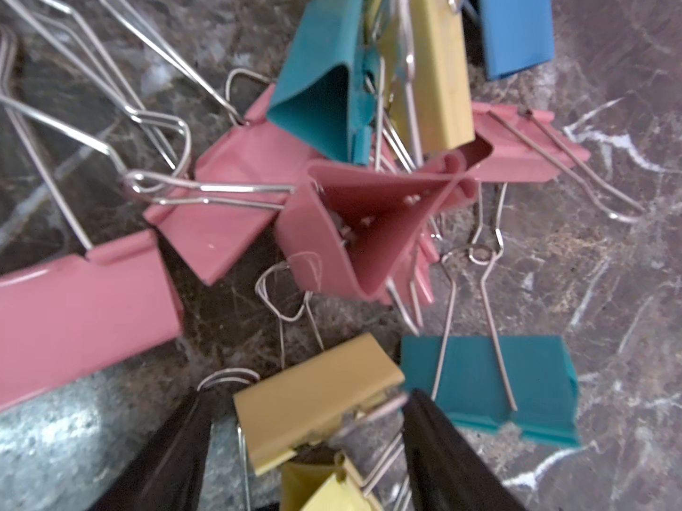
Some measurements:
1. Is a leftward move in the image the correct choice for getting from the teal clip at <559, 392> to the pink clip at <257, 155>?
Yes.
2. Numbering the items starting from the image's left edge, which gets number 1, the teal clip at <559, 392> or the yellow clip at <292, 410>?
The yellow clip.
